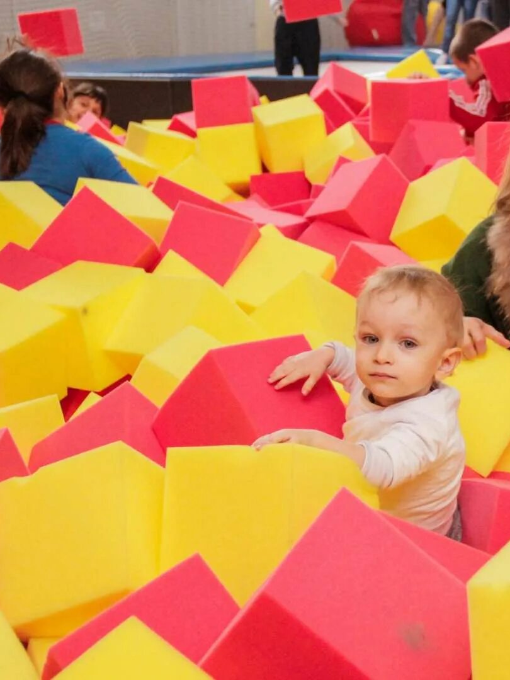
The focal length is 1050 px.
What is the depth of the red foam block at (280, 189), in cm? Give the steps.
Edge pixels: (249, 191), (311, 187)
True span: about 19.2 cm
Span in pixels = sqrt((311 - 249)^2 + (191 - 187)^2) = 62 px
Depth = focal length * true span / span in pixels = 1050 * 19.2 / 62 = 325.2 cm
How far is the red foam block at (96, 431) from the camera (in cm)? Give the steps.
Edge pixels: (29, 458), (164, 452)
True span: about 19.1 cm
Span in pixels = sqrt((164 - 29)^2 + (458 - 452)^2) = 135 px
Depth = focal length * true span / span in pixels = 1050 * 19.1 / 135 = 148.6 cm
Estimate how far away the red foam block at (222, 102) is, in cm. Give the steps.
Edge pixels: (192, 102), (253, 102)
True span: about 20.0 cm
Span in pixels = 253 - 192 = 61 px
Depth = focal length * true span / span in pixels = 1050 * 20.0 / 61 = 344.3 cm
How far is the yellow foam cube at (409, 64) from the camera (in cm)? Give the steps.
Edge pixels: (386, 74), (438, 73)
True span: about 19.1 cm
Span in pixels = sqrt((438 - 386)^2 + (74 - 73)^2) = 52 px
Depth = focal length * true span / span in pixels = 1050 * 19.1 / 52 = 385.7 cm
